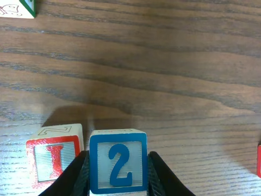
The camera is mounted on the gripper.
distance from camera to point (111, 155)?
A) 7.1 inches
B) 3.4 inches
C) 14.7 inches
B
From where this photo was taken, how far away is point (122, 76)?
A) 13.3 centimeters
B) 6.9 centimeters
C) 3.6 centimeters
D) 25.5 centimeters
A
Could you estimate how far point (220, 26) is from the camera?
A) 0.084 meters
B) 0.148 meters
B
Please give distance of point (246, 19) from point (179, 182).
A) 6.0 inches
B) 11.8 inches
A
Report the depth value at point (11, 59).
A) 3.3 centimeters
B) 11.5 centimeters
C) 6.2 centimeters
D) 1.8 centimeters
B
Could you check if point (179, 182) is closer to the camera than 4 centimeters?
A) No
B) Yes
A
